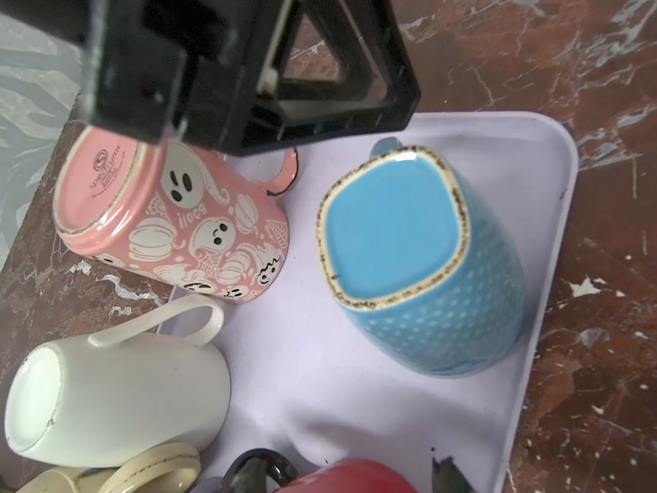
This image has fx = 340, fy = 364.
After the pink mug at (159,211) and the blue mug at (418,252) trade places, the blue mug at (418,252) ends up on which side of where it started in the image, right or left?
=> Left
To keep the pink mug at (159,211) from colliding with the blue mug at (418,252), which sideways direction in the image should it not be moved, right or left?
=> Right
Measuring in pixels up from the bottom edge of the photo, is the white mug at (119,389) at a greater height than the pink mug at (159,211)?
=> No
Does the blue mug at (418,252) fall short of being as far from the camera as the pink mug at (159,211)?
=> Yes
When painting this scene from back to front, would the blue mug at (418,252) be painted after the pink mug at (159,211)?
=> Yes
